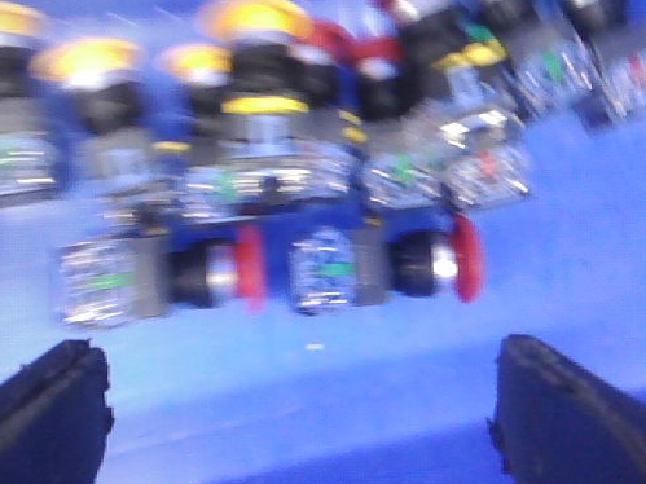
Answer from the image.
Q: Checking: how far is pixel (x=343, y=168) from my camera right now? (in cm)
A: about 24.3cm
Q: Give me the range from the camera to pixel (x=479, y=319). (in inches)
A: about 11.9in
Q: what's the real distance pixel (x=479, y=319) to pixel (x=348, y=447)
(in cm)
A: about 8.4cm
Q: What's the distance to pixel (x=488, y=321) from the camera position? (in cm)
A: about 30.4cm
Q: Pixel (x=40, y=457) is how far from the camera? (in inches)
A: about 3.5in
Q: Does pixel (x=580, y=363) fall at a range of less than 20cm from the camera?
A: no
